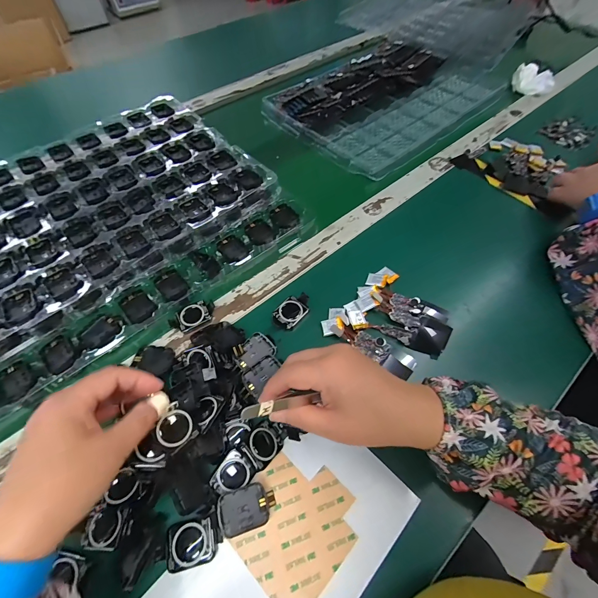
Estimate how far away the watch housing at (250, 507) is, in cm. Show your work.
Endpoints: (217, 520), (274, 497)
Real span ≈ 5.4 cm
Apparent span = √((274 − 217)² + (520 − 497)²) = 61 px
Focal length ≈ 300 px
Depth = focal length × real span ÷ apparent span = 300 × 5.4 ÷ 61 = 26.6 cm
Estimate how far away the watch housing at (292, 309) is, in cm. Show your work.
Endpoints: (277, 326), (307, 295)
Real span ≈ 5.3 cm
Apparent span = √((307 − 277)² + (326 − 295)²) = 43 px
Depth = focal length × real span ÷ apparent span = 300 × 5.3 ÷ 43 = 37.0 cm
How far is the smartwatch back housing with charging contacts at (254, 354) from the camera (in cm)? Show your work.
Endpoints: (236, 362), (273, 343)
Real span ≈ 4.5 cm
Apparent span = √((273 − 236)² + (362 − 343)²) = 42 px
Depth = focal length × real span ÷ apparent span = 300 × 4.5 ÷ 42 = 32.1 cm
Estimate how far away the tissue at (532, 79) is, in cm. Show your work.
Endpoints: (511, 80), (554, 80)
Real span ≈ 9.4 cm
Apparent span = 554 − 511 = 43 px
Depth = focal length × real span ÷ apparent span = 300 × 9.4 ÷ 43 = 65.6 cm
